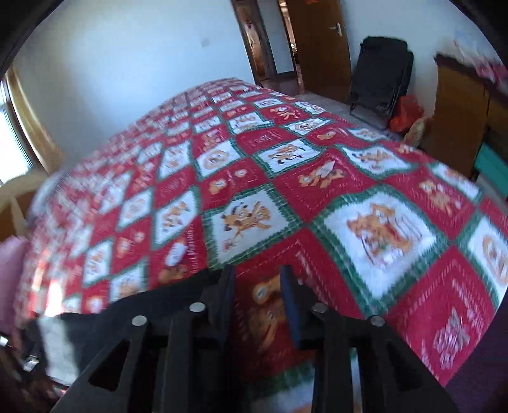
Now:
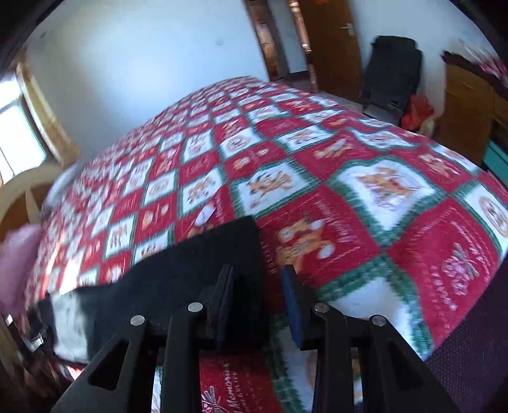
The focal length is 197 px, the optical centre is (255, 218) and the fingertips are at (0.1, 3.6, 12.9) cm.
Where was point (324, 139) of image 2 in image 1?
[308, 159]
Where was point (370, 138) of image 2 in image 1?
[362, 158]
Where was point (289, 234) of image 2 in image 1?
[263, 293]
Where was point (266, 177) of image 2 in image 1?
[242, 208]
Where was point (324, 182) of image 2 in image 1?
[306, 224]
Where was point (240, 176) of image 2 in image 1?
[215, 204]
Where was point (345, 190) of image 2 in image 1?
[331, 241]
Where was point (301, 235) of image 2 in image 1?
[277, 297]
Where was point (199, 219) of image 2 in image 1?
[170, 258]
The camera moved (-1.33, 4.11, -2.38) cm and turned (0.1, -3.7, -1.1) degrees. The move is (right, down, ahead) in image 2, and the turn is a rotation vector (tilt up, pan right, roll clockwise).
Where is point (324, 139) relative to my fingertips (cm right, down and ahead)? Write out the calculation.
In image 1: (308, 159)
Lens distortion: too large to triangulate
Depth ≈ 25.8 cm
Right of the camera ≈ 10.0 cm
Down from the camera ≈ -11.6 cm
From the fingertips = (right, down, depth) - fingertips = (10.0, -11.6, 25.8) - (0.1, 3.6, 12.9) = (9.9, -15.2, 12.9) cm
Would closing now pinch that exact spot? no
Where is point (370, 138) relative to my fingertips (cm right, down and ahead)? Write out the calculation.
In image 1: (362, 158)
Lens distortion: too large to triangulate
Depth ≈ 22.3 cm
Right of the camera ≈ 16.0 cm
Down from the camera ≈ -11.1 cm
From the fingertips = (right, down, depth) - fingertips = (16.0, -11.1, 22.3) - (0.1, 3.6, 12.9) = (15.9, -14.7, 9.4) cm
Would closing now pinch that exact spot? no
